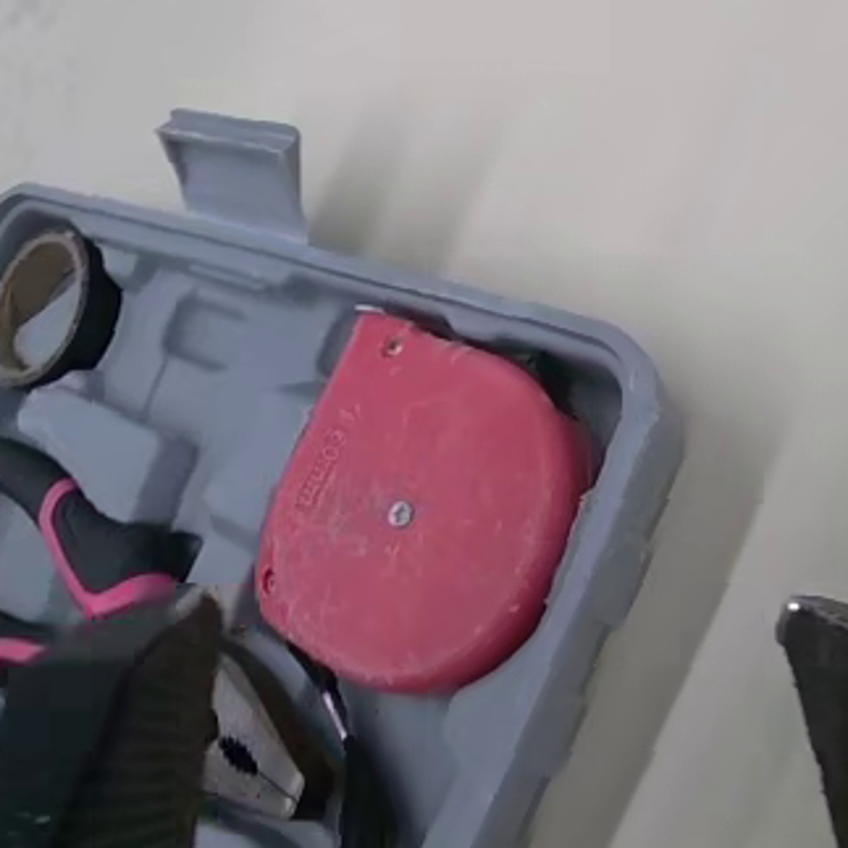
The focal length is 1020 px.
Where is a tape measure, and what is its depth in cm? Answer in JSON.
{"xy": [424, 502], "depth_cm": 16.1}
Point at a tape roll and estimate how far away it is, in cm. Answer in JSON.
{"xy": [40, 305], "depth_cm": 25.7}
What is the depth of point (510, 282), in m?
0.184
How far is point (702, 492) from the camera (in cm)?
15.5
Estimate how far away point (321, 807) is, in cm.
17.4
